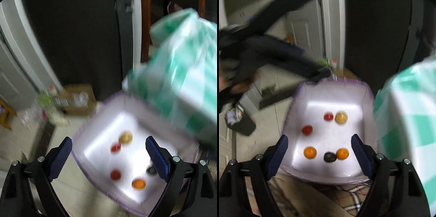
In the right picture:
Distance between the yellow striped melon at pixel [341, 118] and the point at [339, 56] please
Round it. 83 cm
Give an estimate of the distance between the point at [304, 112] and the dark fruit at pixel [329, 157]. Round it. 22 cm
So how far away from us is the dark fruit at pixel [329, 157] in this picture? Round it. 31 cm
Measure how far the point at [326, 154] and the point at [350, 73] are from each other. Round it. 88 cm
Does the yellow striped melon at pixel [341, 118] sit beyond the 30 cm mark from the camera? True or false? true
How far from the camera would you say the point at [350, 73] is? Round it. 99 cm
